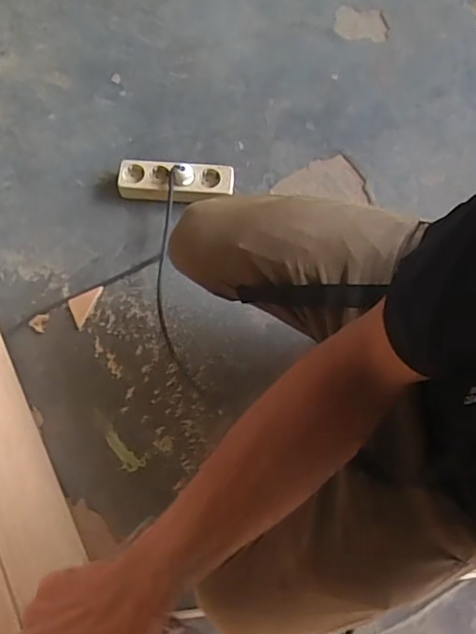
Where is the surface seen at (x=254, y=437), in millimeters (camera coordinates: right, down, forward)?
(12, 87, 381)

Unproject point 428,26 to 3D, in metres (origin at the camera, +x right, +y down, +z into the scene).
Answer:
(0.388, -0.594, 1.094)

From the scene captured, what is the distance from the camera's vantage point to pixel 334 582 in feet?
1.84

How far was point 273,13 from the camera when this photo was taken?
108.2 centimetres

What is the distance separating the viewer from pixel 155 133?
3.206 ft

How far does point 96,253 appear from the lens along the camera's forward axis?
908 mm

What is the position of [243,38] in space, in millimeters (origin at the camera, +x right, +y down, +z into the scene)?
(11, -561, 1064)

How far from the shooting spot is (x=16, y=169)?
945 millimetres

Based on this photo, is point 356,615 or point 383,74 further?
point 383,74

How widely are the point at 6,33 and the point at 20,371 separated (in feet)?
2.19

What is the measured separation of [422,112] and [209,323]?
0.57 metres

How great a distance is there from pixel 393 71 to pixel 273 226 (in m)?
0.62

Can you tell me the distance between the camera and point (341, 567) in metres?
0.56

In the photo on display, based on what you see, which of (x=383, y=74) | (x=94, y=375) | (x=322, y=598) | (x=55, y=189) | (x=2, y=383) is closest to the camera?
(x=322, y=598)

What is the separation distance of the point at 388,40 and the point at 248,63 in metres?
0.29

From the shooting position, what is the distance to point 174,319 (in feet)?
2.90

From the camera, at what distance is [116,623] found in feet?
1.17

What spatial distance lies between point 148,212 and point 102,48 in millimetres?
359

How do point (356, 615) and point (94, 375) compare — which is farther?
point (94, 375)

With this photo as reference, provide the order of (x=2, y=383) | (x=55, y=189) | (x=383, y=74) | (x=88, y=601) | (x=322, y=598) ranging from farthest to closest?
(x=383, y=74) → (x=55, y=189) → (x=2, y=383) → (x=322, y=598) → (x=88, y=601)

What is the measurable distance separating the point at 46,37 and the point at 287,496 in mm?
1007

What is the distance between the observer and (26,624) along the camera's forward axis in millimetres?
363

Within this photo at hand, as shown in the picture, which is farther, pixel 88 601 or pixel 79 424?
pixel 79 424
